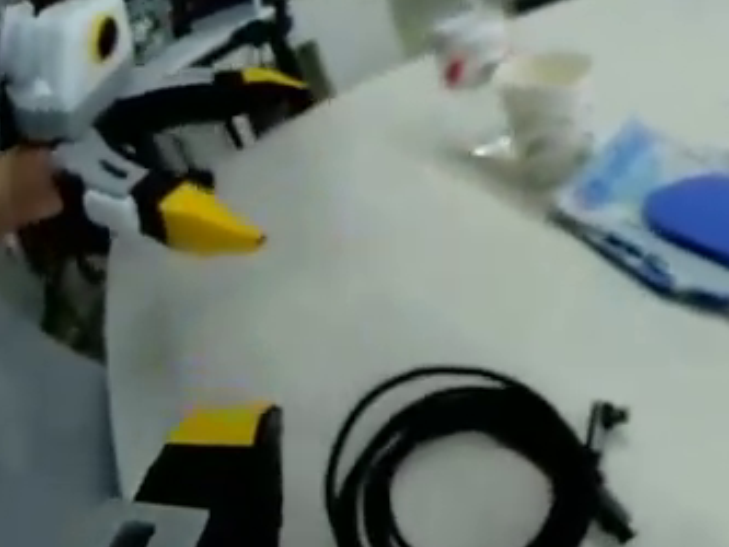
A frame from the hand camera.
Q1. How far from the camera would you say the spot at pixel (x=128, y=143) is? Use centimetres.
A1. 25.7 cm, roughly.

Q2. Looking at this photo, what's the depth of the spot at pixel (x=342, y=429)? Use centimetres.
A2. Maybe 19.4 cm.

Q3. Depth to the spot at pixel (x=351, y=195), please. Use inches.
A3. Approximately 15.5 in.

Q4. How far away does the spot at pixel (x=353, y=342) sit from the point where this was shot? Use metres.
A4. Roughly 0.268 m.

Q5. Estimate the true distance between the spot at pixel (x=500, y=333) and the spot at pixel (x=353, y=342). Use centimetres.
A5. Around 8.5 cm, point to point.

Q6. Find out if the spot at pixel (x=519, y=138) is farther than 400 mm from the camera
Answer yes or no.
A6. No

